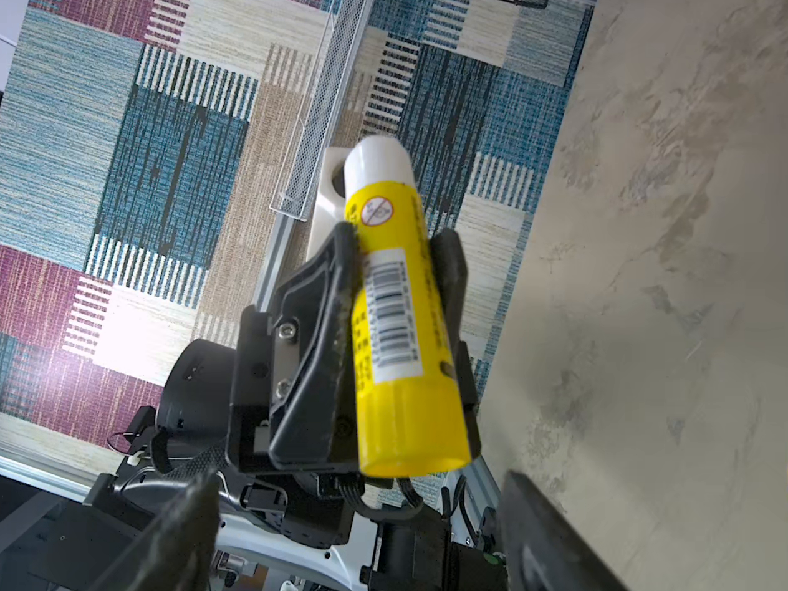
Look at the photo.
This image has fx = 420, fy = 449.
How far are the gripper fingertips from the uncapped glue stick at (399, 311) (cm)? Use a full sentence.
The gap from the gripper tips to the uncapped glue stick at (399, 311) is around 4.0 centimetres.
